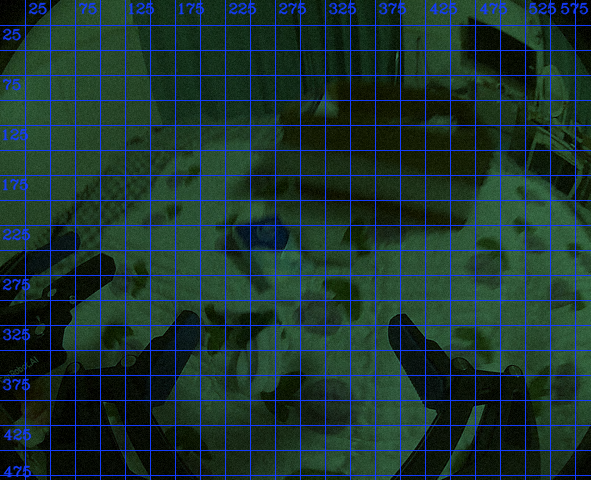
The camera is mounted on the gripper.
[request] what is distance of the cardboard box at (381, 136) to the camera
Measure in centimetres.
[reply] 17.7
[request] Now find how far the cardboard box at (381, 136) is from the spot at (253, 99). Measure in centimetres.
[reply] 137.4
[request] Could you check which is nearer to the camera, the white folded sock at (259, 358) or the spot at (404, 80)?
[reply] white folded sock at (259, 358)
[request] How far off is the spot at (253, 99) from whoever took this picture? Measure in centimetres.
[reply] 124.2
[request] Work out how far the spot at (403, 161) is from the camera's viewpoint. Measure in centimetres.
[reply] 18.6
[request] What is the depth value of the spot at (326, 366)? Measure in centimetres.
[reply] 15.4
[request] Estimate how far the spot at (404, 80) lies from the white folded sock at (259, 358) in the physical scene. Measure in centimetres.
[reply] 216.2
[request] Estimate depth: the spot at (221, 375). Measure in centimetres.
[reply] 16.8
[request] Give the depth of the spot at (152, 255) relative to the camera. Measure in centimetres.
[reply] 24.0
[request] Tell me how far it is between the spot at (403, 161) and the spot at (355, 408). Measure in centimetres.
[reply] 21.0
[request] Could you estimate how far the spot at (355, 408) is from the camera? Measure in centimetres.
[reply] 12.9
